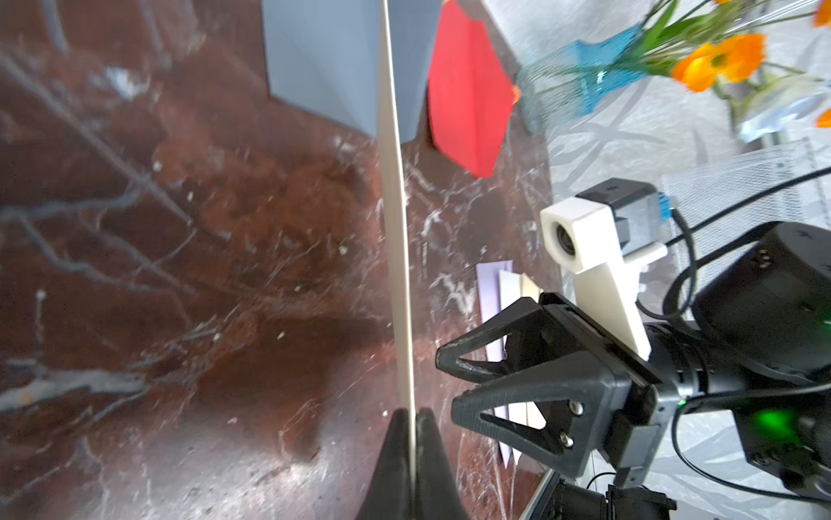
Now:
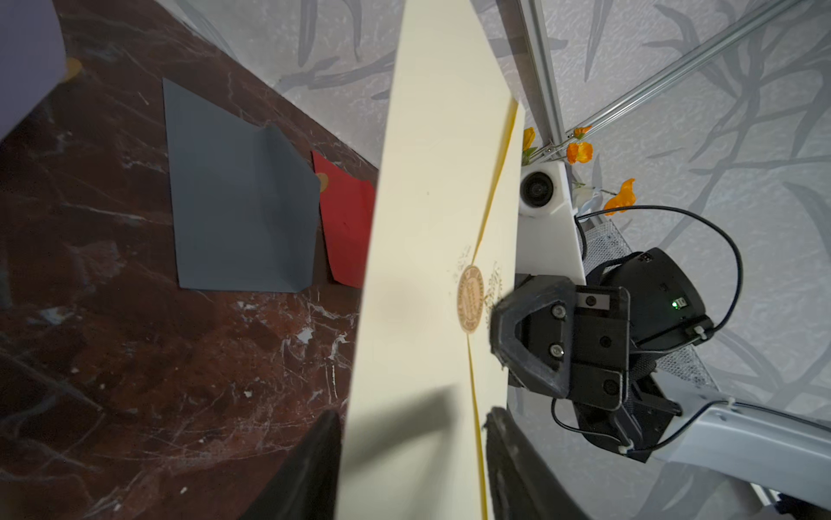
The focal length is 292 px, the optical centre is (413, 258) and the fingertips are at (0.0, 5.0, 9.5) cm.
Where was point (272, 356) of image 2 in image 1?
[367, 214]
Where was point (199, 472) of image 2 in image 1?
[295, 320]
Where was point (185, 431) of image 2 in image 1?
[281, 274]
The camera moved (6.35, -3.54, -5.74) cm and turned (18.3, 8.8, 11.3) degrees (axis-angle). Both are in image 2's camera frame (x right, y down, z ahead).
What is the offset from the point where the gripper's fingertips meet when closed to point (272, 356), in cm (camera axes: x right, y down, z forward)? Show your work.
Match in image 1: (367, 214)
Lens distortion: small
Corrected for the turn = (367, 214) rotated by (-18.3, -8.8, -11.3) degrees = (320, 323)
Disparity in x = 320 − 272 = 48 px
Pixels from centre = 320 − 413 = -93 px
Depth = (focal length × move right − pixels from centre × move ahead) ÷ disparity = (292 × 6.35 − (-93) × (-5.74)) ÷ 48 = (1854.2 − 533.82) ÷ 48 = 1320.38 ÷ 48 = 27.5 cm
Right of the camera ≈ -13.4 cm
Down from the camera ≈ 8.6 cm
Offset = (right, down, depth) − fingertips = (-13.4, 8.6, 27.5) − (0.0, 5.0, 9.5) = (-13.4, 3.6, 18.0) cm
Would closing now pinch that exact spot? no
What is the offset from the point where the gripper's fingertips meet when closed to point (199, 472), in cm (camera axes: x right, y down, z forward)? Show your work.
Match in image 1: (295, 320)
Lens distortion: small
Corrected for the turn = (295, 320) rotated by (-18.3, -8.8, -11.3) degrees = (244, 473)
Disparity in x = 244 − 199 = 45 px
Pixels from centre = 244 − 413 = -169 px
Depth = (focal length × move right − pixels from centre × move ahead) ÷ disparity = (292 × 6.35 − (-169) × (-5.74)) ÷ 45 = (1854.2 − 970.06) ÷ 45 = 884.14 ÷ 45 = 19.6 cm
Right of the camera ≈ -14.5 cm
Down from the camera ≈ 13.5 cm
Offset = (right, down, depth) − fingertips = (-14.5, 13.5, 19.6) − (0.0, 5.0, 9.5) = (-14.5, 8.5, 10.1) cm
Would closing now pinch that exact spot? no
